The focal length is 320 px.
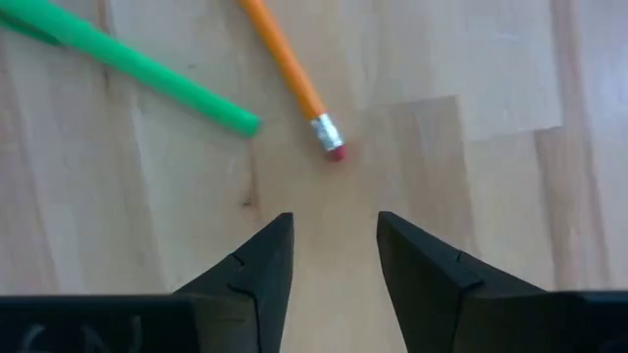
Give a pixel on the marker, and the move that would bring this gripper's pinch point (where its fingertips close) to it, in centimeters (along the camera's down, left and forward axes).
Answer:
(129, 61), offset (-6.4, 8.3, 1.5)

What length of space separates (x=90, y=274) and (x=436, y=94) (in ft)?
0.540

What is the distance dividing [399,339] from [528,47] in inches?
5.38

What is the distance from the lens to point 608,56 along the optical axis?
5.25 inches

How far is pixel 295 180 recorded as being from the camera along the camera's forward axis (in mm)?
134

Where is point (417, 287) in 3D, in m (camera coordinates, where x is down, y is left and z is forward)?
(0.027, -0.026, 0.078)

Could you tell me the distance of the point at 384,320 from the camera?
0.456ft

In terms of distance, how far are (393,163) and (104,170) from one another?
0.397 feet

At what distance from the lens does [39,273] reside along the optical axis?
0.441ft

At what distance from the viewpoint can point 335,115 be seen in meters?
0.133

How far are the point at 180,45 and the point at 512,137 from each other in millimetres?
144

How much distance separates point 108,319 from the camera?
3.3cm

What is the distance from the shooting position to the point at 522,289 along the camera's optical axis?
0.061m

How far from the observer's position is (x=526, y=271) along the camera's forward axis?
0.139 m

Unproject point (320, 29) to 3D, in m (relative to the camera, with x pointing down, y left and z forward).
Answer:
(-0.060, -0.003, 0.130)
